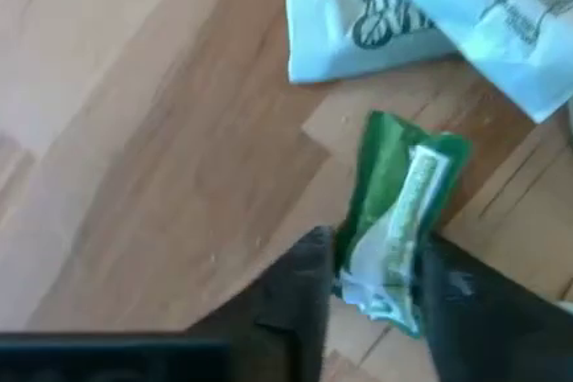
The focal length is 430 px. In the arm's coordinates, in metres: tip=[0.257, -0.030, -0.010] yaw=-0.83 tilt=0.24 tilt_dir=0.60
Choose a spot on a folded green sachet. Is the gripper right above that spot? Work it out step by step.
Folded green sachet: at (398, 217)
Spot straight below the gripper: (378, 250)
Error right in the picture ≈ 0.003 m
Error up in the picture ≈ 0.011 m
Picture right, in the arm's axes = (cos(yaw), sin(yaw)) = (cos(-0.83), sin(-0.83)) = (0.675, -0.738)
Picture up, in the arm's axes = (-sin(yaw), cos(yaw)) = (0.738, 0.675)
Move = error right × picture right + error up × picture up = 0.003 × (0.675, -0.738) + 0.011 × (0.738, 0.675) = (0.010, 0.005) m
Goal = tip + move = (0.257, -0.030) + (0.010, 0.005) = (0.267, -0.025) m
Distance to move = √(0.010² + 0.005²) = 0.011 m
Lined up (within 0.02 m)? 0.011 < 0.02, so yes
